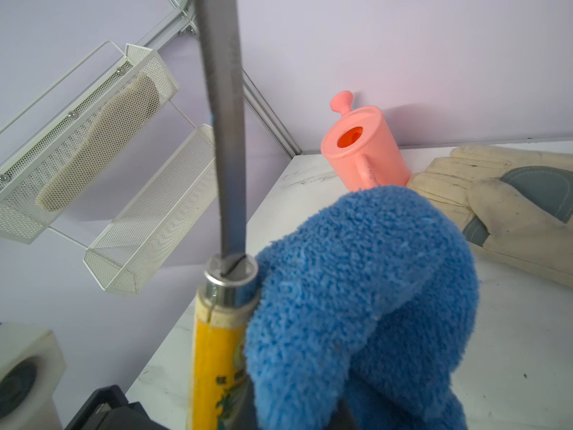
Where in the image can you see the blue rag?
(359, 298)

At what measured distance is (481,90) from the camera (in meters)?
0.31

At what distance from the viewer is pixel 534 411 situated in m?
0.18

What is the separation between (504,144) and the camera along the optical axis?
0.33 meters

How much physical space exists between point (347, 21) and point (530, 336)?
401 millimetres

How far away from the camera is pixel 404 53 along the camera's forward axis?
329mm

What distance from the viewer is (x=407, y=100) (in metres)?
0.38

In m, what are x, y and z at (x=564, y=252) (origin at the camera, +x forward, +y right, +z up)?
(0.202, 0.238, -0.030)

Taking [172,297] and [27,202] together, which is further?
[172,297]

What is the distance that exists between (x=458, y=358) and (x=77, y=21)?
669 millimetres

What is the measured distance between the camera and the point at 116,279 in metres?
0.39

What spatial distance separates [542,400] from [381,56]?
1.289 ft

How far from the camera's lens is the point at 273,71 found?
52.4 centimetres

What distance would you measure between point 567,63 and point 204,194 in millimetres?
515

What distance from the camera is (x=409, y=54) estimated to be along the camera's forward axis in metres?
0.33

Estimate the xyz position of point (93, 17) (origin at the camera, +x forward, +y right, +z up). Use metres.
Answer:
(0.441, -0.357, 0.341)

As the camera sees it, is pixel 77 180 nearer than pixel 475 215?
No

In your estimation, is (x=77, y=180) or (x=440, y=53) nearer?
(x=440, y=53)
